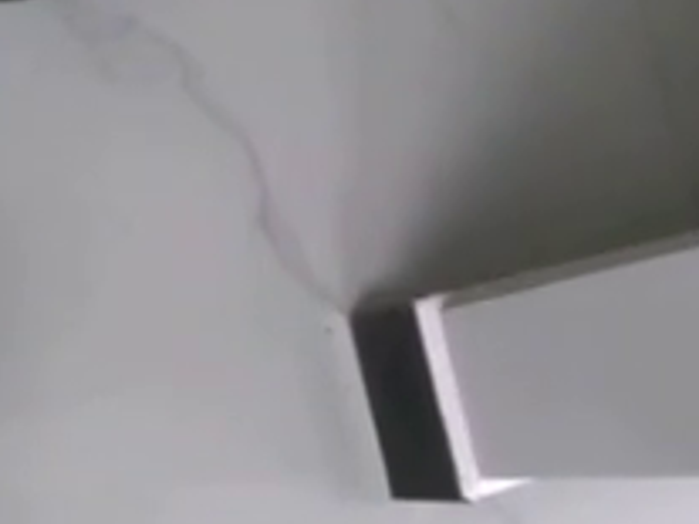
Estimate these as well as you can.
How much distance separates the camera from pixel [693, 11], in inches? 44.1
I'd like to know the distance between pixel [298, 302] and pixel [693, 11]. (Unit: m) 0.539
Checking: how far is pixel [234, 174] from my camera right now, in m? 0.840
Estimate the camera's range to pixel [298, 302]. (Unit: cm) 85.1
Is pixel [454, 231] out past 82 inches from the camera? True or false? false
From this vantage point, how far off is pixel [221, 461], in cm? 79.9
